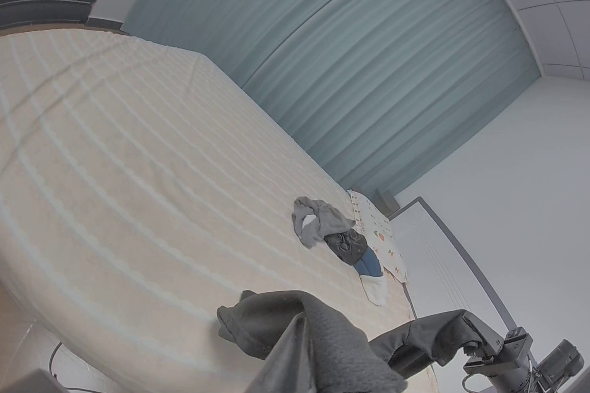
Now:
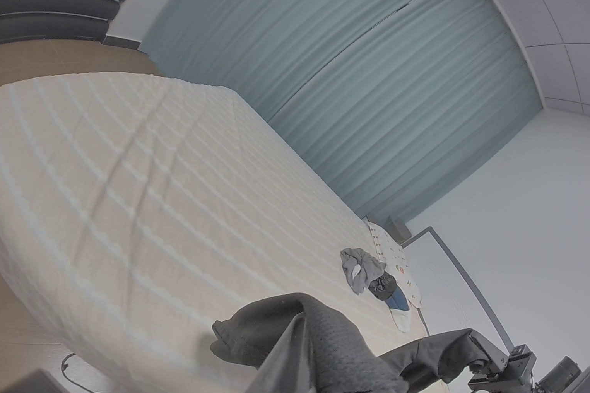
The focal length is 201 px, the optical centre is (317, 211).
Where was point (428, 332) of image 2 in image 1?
[415, 311]
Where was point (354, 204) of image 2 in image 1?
[336, 173]
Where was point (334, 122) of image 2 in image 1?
[311, 84]
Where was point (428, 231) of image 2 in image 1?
[418, 201]
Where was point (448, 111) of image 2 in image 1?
[437, 72]
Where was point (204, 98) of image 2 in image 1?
[163, 53]
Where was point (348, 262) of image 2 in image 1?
[300, 211]
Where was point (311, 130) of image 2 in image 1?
[287, 94]
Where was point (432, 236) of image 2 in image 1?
[422, 207]
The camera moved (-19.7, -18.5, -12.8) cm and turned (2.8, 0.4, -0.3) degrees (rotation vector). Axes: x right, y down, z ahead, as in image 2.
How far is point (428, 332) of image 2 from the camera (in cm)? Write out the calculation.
Same point in image 1: (415, 311)
Lens distortion: too large to triangulate
Depth ≈ 109.2 cm
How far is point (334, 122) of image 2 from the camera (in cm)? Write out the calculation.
Same point in image 1: (311, 84)
Lens distortion: too large to triangulate
Depth ≈ 162.5 cm
